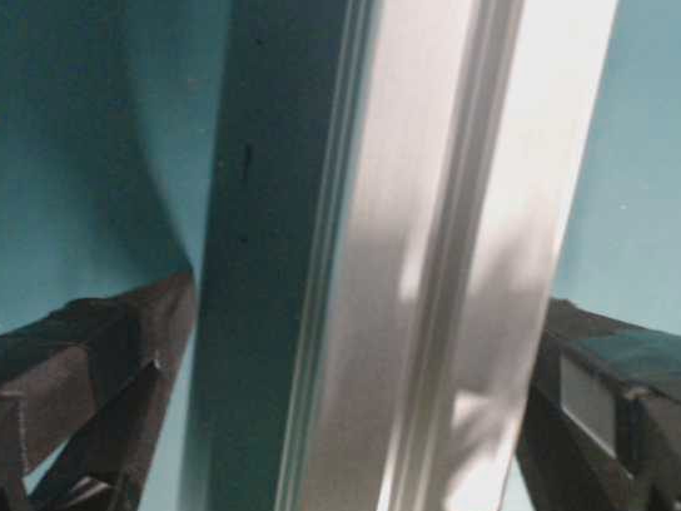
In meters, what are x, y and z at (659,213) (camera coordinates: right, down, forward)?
(0.064, -0.008, 0.161)

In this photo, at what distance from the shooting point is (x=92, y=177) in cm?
14.5

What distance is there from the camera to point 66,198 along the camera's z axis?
146mm

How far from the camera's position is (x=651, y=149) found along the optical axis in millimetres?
157

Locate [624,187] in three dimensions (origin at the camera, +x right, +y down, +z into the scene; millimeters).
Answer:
(56, -14, 159)

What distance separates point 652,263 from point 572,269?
0.056ft

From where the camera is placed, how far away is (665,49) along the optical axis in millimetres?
152

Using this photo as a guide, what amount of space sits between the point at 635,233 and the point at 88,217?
0.108 m

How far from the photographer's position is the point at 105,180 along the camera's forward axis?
0.145 m

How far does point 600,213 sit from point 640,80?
27mm

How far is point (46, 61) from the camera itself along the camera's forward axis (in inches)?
5.47

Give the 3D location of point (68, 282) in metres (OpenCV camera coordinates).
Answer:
(-0.051, 0.005, 0.149)

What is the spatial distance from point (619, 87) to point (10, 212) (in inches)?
4.60

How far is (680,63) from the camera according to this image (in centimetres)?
15.4

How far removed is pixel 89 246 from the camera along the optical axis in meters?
0.148

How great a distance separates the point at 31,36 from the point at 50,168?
23mm

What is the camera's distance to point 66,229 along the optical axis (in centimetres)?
14.7
